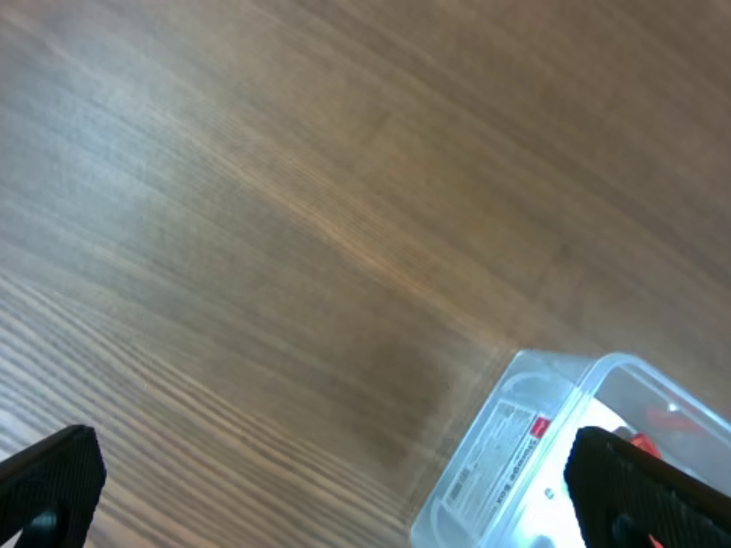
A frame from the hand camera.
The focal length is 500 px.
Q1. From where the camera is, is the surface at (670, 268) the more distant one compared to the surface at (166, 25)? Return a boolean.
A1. True

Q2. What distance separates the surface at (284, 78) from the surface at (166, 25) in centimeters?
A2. Around 8.0cm.

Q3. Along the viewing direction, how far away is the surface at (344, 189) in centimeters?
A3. Around 33.6cm.

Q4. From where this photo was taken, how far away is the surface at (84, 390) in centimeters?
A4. Around 29.4cm.

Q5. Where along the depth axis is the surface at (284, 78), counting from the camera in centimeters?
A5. Around 32.6cm.

